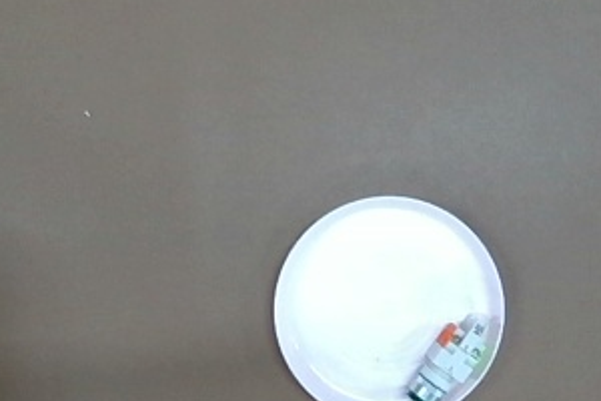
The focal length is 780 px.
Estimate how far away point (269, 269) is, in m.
0.645
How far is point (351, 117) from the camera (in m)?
0.638
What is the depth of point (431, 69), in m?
0.634
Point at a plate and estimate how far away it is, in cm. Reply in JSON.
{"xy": [389, 269], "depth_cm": 63.5}
